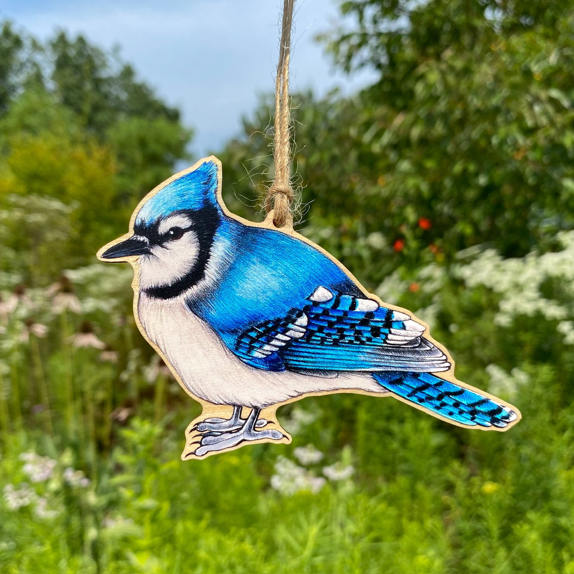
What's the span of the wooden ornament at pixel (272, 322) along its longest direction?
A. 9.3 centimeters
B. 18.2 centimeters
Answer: A
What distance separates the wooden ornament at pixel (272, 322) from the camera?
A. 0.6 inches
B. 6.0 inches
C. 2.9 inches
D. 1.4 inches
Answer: B
